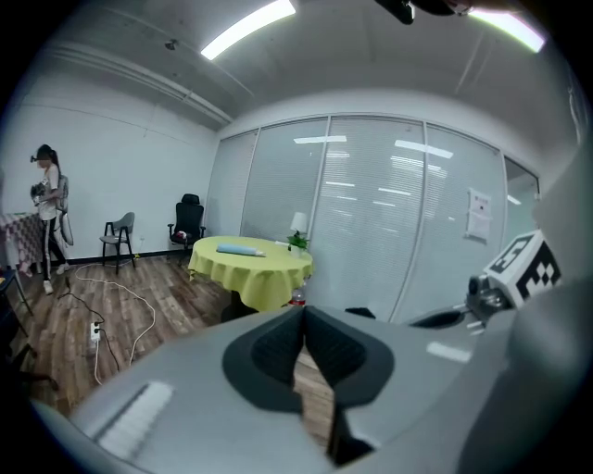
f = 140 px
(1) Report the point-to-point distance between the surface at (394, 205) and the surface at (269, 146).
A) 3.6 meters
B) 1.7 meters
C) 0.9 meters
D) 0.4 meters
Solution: B
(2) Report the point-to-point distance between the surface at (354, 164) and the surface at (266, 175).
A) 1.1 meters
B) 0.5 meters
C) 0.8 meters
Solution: A
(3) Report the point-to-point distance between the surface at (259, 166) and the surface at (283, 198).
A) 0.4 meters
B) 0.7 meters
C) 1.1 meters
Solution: B
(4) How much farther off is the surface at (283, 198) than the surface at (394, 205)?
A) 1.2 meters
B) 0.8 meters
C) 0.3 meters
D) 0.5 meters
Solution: D
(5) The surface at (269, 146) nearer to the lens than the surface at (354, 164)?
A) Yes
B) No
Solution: B
